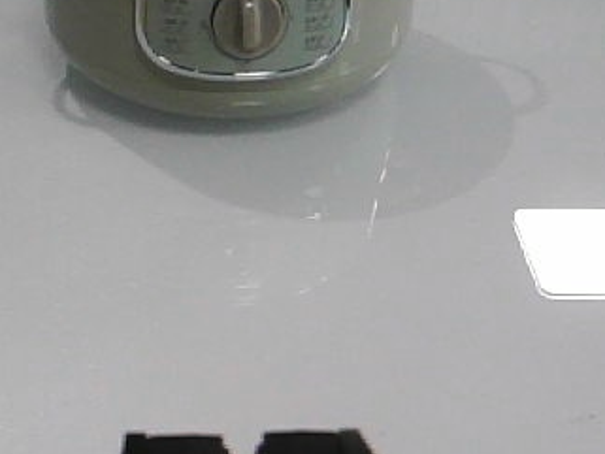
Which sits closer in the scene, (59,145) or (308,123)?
(59,145)

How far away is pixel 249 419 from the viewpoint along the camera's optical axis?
403mm

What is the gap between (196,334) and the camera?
44.0cm

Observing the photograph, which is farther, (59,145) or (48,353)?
(59,145)

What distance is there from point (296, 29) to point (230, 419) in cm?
22.8

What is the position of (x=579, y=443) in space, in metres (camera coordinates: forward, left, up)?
(0.411, -0.119, -0.094)

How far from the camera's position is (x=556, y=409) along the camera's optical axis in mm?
424

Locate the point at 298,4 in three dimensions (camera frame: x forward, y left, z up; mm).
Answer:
(513, 2, 122)

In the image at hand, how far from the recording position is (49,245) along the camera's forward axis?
48.4 centimetres

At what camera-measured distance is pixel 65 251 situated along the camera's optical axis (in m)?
0.480

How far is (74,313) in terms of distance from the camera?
0.446 meters

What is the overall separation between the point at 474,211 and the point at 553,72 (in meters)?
0.182

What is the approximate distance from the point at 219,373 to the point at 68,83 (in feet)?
0.912

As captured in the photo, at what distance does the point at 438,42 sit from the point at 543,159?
0.151 m

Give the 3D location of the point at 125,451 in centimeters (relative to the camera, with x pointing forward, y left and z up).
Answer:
(10.9, 2.1, -2.7)

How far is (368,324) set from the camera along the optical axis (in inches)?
17.86

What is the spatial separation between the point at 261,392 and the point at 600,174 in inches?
10.75

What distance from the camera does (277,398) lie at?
413 millimetres

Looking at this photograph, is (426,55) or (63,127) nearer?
(63,127)

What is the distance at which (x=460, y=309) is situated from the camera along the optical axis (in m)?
0.468

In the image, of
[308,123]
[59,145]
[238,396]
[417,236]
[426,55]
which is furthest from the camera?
[426,55]

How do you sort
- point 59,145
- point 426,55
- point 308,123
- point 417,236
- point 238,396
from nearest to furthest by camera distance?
point 238,396 → point 417,236 → point 59,145 → point 308,123 → point 426,55

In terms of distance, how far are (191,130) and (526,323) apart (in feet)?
0.782
